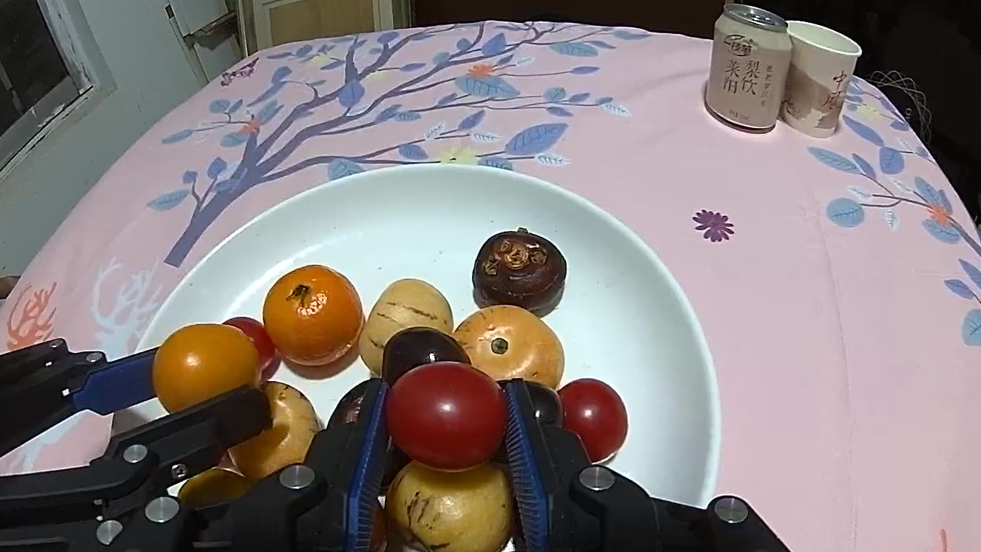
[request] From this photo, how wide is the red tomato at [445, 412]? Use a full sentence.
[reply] The true width of the red tomato at [445, 412] is 3.0 cm.
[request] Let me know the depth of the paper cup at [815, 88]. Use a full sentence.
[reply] The paper cup at [815, 88] appears at a camera distance of 24.5 cm.
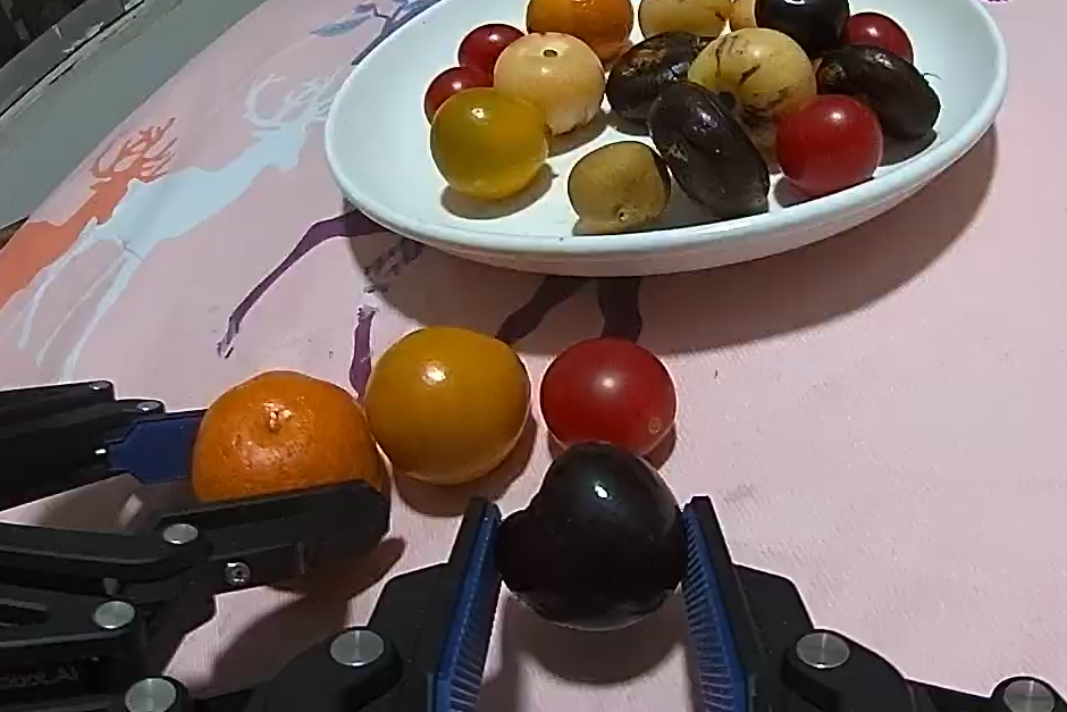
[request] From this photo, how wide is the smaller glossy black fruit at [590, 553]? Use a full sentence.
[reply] The true width of the smaller glossy black fruit at [590, 553] is 2.7 cm.
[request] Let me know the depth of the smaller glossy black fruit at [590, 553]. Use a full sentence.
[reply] The smaller glossy black fruit at [590, 553] appears at a camera distance of 10.8 cm.
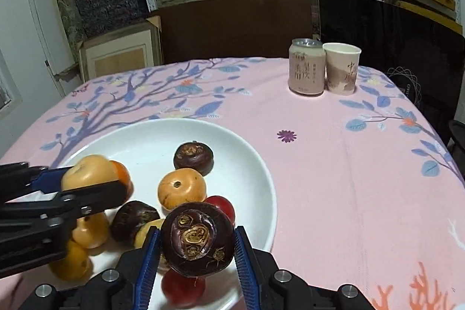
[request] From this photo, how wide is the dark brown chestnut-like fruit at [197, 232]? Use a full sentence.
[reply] The true width of the dark brown chestnut-like fruit at [197, 232] is 3.6 cm.
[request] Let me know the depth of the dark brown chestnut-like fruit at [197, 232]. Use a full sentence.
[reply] The dark brown chestnut-like fruit at [197, 232] appears at a camera distance of 11.0 cm.
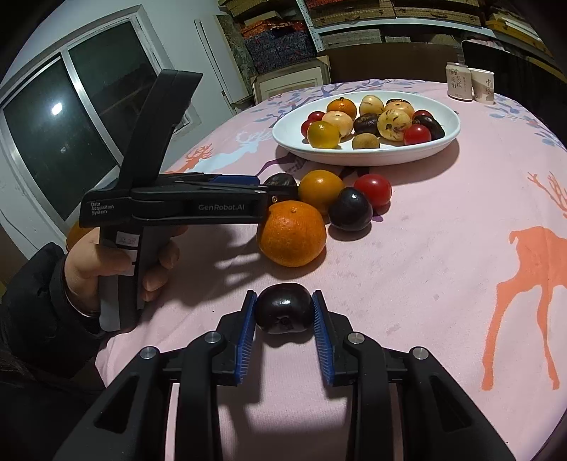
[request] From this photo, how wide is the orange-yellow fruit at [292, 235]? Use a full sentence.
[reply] The true width of the orange-yellow fruit at [292, 235] is 4.1 cm.
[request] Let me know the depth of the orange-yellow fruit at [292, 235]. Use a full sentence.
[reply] The orange-yellow fruit at [292, 235] appears at a camera distance of 13.0 cm.
